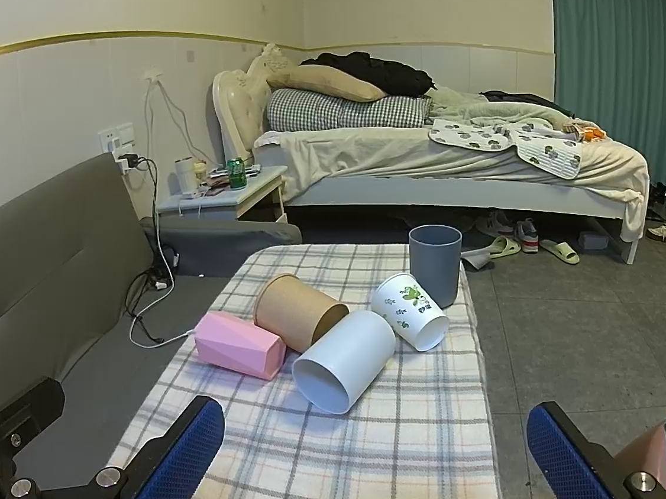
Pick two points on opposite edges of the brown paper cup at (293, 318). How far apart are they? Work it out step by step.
Real span: about 6.7 cm
Opposite edges: (282, 338), (312, 288)
Span in the image = sqrt((312 - 282)^2 + (338 - 288)^2) = 58 px
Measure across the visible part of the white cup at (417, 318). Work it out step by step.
Real span: about 9.9 cm
Opposite edges: (382, 283), (440, 341)
Span in the image = sqrt((440 - 382)^2 + (341 - 283)^2) = 82 px
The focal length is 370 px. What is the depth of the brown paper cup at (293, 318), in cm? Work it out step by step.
Distance from the camera = focal length * real span / span in the image = 370 * 6.7 / 58 = 42.7 cm
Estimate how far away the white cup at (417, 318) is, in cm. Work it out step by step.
Distance from the camera = focal length * real span / span in the image = 370 * 9.9 / 82 = 44.7 cm
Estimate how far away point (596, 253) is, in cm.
173.5
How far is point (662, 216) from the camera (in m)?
2.207
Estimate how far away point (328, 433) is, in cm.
33.8
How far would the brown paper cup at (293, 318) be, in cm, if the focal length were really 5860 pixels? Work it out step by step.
Distance from the camera = focal length * real span / span in the image = 5860 * 6.7 / 58 = 676.9 cm
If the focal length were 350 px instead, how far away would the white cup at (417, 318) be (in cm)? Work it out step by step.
Distance from the camera = focal length * real span / span in the image = 350 * 9.9 / 82 = 42.3 cm
